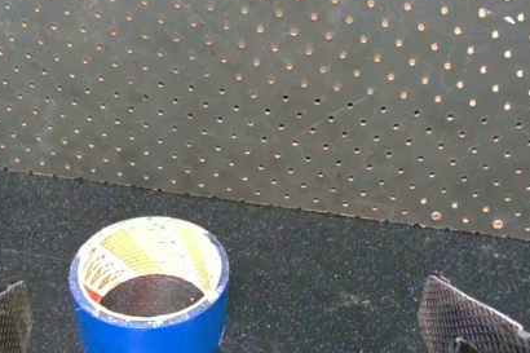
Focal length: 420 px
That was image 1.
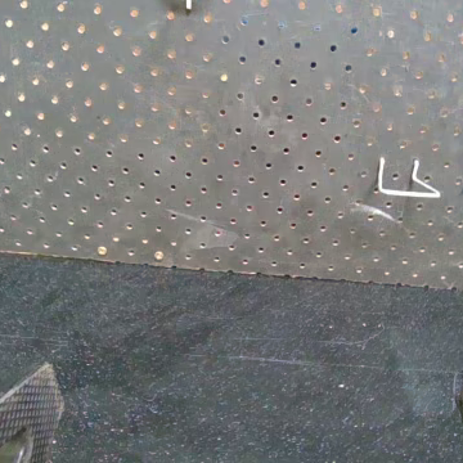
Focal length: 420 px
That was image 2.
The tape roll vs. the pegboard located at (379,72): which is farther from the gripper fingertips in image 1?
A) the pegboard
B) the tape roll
A)
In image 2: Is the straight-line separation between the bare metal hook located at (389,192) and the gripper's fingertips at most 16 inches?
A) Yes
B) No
A)
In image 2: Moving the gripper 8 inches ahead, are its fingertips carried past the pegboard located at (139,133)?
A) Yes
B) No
B)
